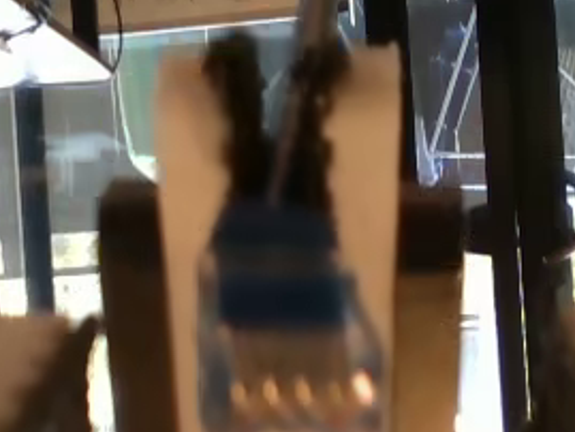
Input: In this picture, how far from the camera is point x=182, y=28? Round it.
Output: 8 feet
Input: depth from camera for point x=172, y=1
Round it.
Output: 8 feet
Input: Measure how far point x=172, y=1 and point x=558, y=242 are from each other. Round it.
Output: 3 feet
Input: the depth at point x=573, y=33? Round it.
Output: 9 feet
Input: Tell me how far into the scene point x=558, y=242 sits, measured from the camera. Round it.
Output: 8 feet
